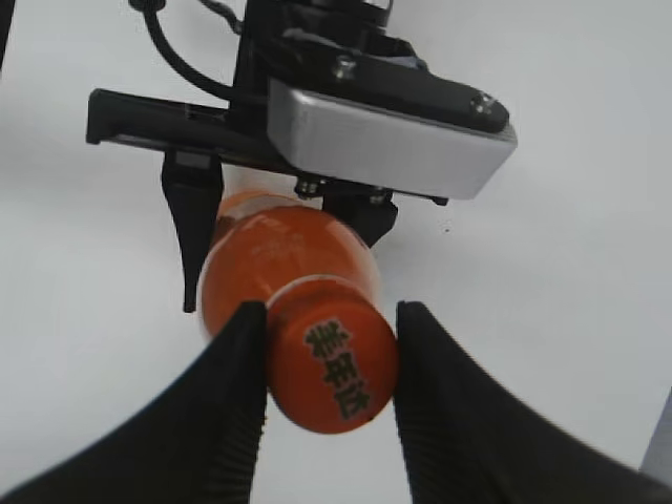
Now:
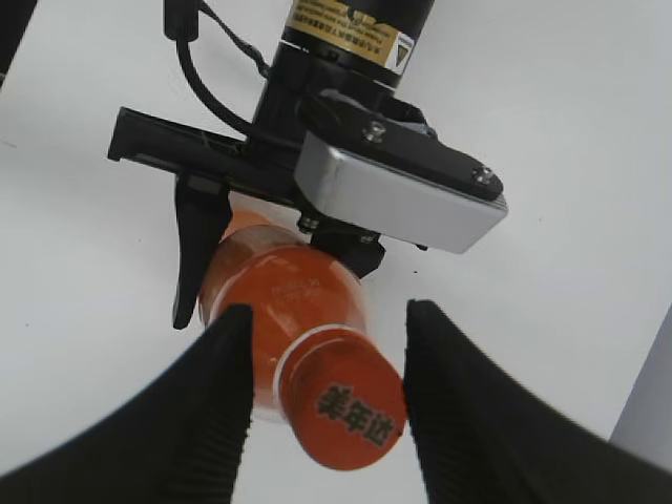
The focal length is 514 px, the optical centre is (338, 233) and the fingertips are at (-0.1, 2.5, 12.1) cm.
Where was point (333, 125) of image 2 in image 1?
[294, 65]
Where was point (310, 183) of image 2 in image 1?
[282, 136]
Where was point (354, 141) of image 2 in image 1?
[321, 80]
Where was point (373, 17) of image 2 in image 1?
out of view
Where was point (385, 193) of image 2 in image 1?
[369, 140]
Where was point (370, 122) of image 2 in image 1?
[337, 56]
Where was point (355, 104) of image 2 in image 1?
[325, 42]
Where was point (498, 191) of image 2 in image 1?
[502, 120]
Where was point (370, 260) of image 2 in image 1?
[382, 222]
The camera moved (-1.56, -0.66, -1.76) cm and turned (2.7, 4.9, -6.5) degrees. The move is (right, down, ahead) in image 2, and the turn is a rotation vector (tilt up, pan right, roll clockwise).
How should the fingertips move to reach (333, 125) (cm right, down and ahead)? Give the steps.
Same point in image 1: (294, 65)
Lens distortion: small
Corrected for the turn = (294, 65) rotated by (-2.7, -4.9, 6.5) degrees = (268, 84)
Disparity in x = 268 − 333 = -65 px
Pixels from centre = 268 − 338 = -70 px
Depth = (focal length × move right − pixels from centre × move ahead) / disparity = (514 × (-1.56) − (-70) × (-1.76)) / (-65) = (-801.84 − 123.2) / (-65) = -925.04 / (-65) = 14.2 cm
Right of the camera = (x − centre x) × depth / focal length = (333 − 338) × 14.2 / 514 = -0.1 cm
Down from the camera = (y − centre y) × depth / focal length = (125 − 233) × 14.2 / 514 = -3.0 cm
Offset = (right, down, depth) − fingertips = (-0.1, -3.0, 14.2) − (-0.1, 2.5, 12.1) = (0.0, -5.5, 2.1) cm
Between the fingers? no
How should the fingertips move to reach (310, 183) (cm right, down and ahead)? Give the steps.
Same point in image 1: (282, 136)
Lens distortion: small
Corrected for the turn = (282, 136) rotated by (-2.7, -4.9, 6.5) degrees = (248, 152)
Disparity in x = 248 − 310 = -62 px
Pixels from centre = 248 − 338 = -90 px
Depth = (focal length × move right − pixels from centre × move ahead) / disparity = (514 × (-1.56) − (-90) × (-1.76)) / (-62) = (-801.84 − 158.4) / (-62) = -960.24 / (-62) = 15.5 cm
Right of the camera = (x − centre x) × depth / focal length = (310 − 338) × 15.5 / 514 = -0.8 cm
Down from the camera = (y − centre y) × depth / focal length = (183 − 233) × 15.5 / 514 = -1.5 cm
Offset = (right, down, depth) − fingertips = (-0.8, -1.5, 15.5) − (-0.1, 2.5, 12.1) = (-0.7, -4.0, 3.4) cm
Between the fingers? no
